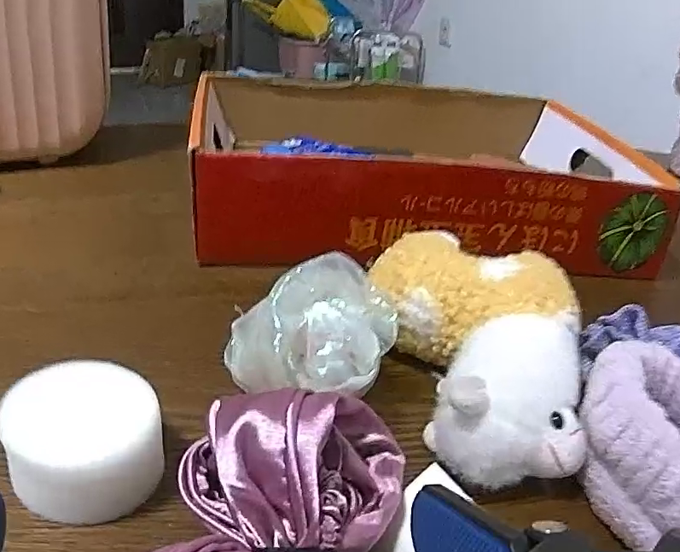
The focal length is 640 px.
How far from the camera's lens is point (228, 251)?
1.210ft

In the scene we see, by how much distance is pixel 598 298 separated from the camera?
39.6 cm

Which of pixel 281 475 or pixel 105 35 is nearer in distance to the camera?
pixel 281 475

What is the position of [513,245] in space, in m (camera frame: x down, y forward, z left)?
(-0.021, 0.396, -0.111)

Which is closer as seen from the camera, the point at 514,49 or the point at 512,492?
the point at 512,492

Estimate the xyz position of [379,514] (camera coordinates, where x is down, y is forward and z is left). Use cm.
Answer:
(7.0, 18.2, -1.4)

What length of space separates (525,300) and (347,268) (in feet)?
0.263

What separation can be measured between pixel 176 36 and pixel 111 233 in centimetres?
414.5

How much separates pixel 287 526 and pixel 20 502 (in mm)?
109

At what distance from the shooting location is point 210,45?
160.90 inches

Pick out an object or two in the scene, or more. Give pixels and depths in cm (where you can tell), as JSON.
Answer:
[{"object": "white foam cylinder", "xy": [82, 438], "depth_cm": 19.6}, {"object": "red cardboard box", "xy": [436, 224]}, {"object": "pink satin scrunchie", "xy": [282, 523], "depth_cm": 16.8}, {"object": "pearly clear scrunchie", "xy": [312, 335]}]

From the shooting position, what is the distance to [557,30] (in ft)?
4.448

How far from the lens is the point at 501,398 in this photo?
0.744 feet

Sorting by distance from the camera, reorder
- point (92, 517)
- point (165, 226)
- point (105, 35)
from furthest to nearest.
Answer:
point (105, 35), point (165, 226), point (92, 517)

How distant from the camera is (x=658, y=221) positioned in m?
0.403

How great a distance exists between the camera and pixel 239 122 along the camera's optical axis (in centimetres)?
55.7

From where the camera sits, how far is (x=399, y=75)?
2.073 meters

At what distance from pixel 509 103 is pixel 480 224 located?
0.256m
